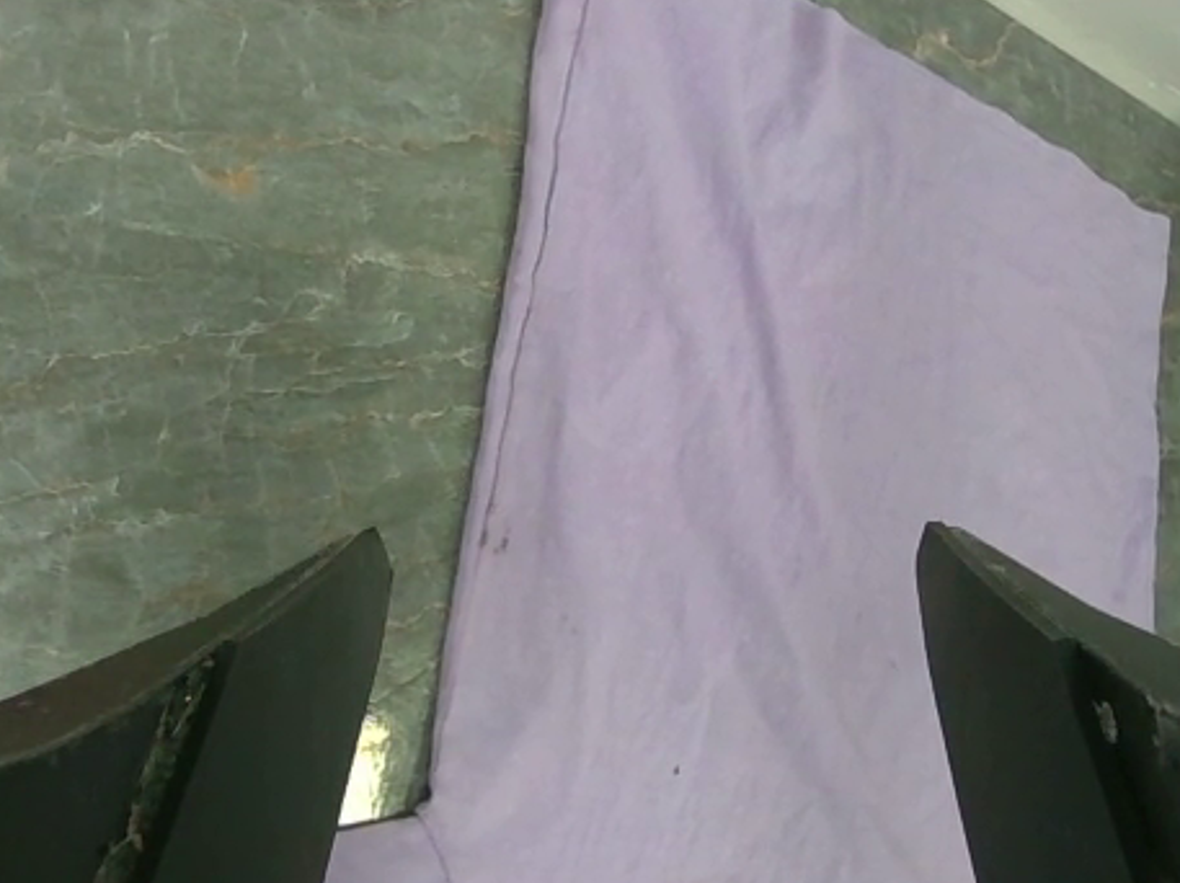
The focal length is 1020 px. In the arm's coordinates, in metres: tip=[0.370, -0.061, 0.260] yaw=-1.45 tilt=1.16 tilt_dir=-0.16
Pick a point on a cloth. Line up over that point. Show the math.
Cloth: pixel (819, 316)
Where the gripper would land: (274, 594)
Gap right in the image: about 0.254 m
Gap up in the image: about 0.142 m
Image right, in the arm's axes = (cos(yaw), sin(yaw)) = (cos(-1.45), sin(-1.45)) = (0.121, -0.993)
Image up, in the arm's axes = (-sin(yaw), cos(yaw)) = (0.993, 0.121)
Move = gap right * image right + gap up * image up = 0.254 * (0.121, -0.993) + 0.142 * (0.993, 0.121) = (0.172, -0.235) m
New position = tip + move = (0.370, -0.061) + (0.172, -0.235) = (0.542, -0.296) m
Length of the move = sqrt(0.172^2 + (-0.235)^2) = 0.291 m
Lined up to begin with (within 0.02 m)? 0.291 >= 0.02, so no
